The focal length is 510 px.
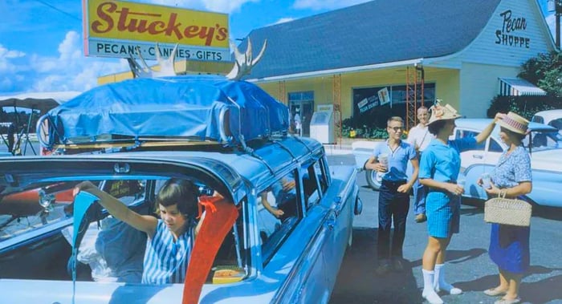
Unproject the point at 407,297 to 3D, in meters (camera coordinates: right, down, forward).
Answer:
(1.15, 1.32, 4.60)

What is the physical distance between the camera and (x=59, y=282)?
2311 millimetres

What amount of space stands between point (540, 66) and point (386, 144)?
19310 mm

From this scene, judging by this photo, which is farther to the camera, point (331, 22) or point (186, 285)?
point (331, 22)

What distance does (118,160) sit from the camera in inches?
91.0

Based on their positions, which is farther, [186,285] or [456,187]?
[456,187]

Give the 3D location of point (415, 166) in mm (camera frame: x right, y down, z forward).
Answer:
(1379, 148, 5184)

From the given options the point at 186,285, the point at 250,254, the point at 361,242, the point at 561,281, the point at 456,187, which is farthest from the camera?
the point at 361,242

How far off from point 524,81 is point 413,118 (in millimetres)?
6059

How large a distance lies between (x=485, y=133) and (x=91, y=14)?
603 inches

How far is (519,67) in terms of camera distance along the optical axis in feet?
72.0

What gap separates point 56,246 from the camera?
339 cm

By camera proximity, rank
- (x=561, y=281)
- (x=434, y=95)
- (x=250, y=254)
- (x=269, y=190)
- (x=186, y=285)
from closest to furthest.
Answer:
(x=186, y=285) < (x=250, y=254) < (x=269, y=190) < (x=561, y=281) < (x=434, y=95)

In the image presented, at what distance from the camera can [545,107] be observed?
19.7m

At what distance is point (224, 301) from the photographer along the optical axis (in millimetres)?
2088

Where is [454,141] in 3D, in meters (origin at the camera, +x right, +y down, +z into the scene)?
(1.60, -0.10, 4.67)

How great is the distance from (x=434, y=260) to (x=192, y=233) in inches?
100

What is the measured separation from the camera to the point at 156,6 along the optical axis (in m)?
18.5

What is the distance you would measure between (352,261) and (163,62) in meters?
2.99

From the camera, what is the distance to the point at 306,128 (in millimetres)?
25828

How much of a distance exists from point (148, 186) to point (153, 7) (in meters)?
15.3

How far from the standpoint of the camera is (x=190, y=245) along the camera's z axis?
101 inches

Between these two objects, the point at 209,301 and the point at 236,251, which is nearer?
the point at 209,301
